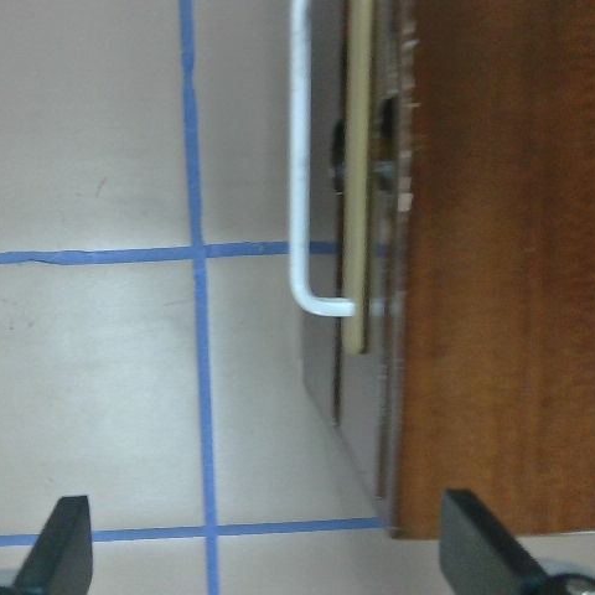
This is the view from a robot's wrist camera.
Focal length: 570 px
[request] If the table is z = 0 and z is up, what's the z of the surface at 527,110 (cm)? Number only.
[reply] 21.4
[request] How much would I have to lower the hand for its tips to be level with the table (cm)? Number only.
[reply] 29.7
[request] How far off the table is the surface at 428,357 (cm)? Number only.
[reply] 21.5
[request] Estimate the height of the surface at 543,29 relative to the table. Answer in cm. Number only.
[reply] 21.4
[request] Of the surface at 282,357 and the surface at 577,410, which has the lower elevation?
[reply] surface at 282,357
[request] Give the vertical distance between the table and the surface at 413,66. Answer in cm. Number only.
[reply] 21.5
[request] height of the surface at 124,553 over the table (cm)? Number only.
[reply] 0.0
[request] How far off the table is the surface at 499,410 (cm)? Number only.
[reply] 21.4
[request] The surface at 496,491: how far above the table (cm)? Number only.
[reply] 21.4
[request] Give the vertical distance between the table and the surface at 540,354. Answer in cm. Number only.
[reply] 21.4
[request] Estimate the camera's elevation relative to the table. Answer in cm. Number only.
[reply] 44.3
